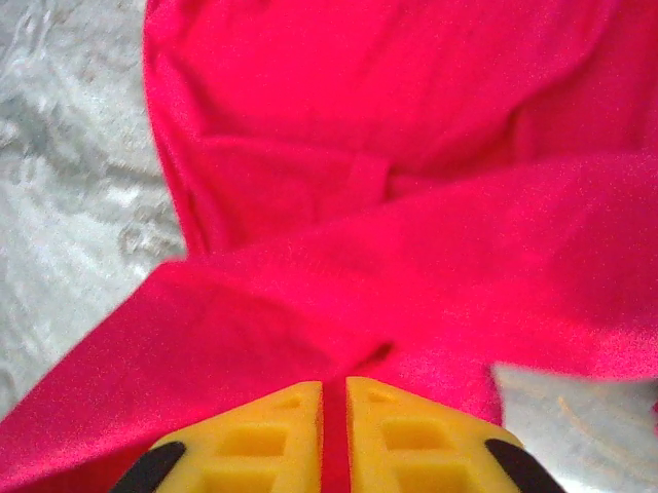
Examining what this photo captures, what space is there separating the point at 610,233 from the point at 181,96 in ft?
0.860

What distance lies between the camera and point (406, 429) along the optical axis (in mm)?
72

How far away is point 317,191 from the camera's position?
22.9 centimetres

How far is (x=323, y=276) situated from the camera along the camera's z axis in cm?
15.8

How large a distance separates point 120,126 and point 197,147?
0.105 meters

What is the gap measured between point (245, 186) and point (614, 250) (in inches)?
7.57

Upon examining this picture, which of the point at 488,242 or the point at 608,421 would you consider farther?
the point at 608,421

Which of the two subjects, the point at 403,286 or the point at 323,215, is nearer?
the point at 403,286

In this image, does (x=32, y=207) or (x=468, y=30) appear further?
(x=32, y=207)

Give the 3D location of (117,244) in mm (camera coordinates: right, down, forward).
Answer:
(-171, -2, 320)

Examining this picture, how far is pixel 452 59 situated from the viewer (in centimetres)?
21.2

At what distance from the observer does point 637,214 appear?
0.132 m

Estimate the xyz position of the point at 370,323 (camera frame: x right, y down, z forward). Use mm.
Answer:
(15, 29, 154)

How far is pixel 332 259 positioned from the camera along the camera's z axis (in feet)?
0.528

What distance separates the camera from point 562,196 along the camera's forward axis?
0.466ft

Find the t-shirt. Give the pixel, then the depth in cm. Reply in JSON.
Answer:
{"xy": [411, 154], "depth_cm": 21.6}

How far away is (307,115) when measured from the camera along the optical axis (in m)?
0.246

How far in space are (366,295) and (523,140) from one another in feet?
0.357
